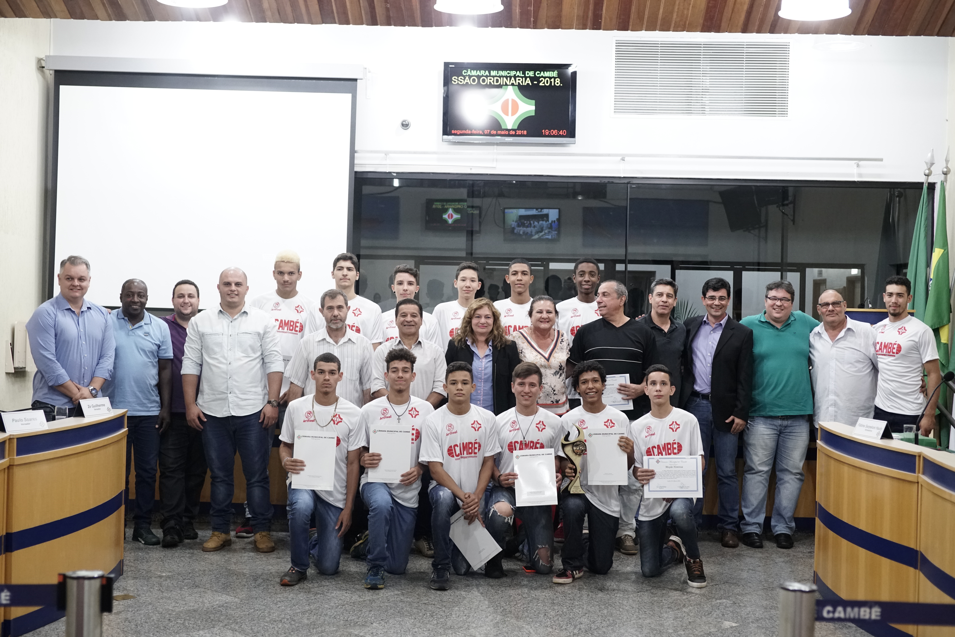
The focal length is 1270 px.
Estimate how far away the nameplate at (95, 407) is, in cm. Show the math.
Edges: (81, 408), (111, 405)
Physical size ≈ 16.0 cm
Apparent size = √((111 - 81)² + (408 - 405)²) = 30 px
Distance from the camera = focal length · physical size / apparent size = 1270 · 16.0 / 30 = 677.3 cm
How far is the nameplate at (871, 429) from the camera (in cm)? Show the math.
Edges: (853, 430), (891, 436)
Physical size ≈ 18.9 cm
Apparent size = √((891 - 853)² + (436 - 430)²) = 38 px
Distance from the camera = focal length · physical size / apparent size = 1270 · 18.9 / 38 = 631.7 cm
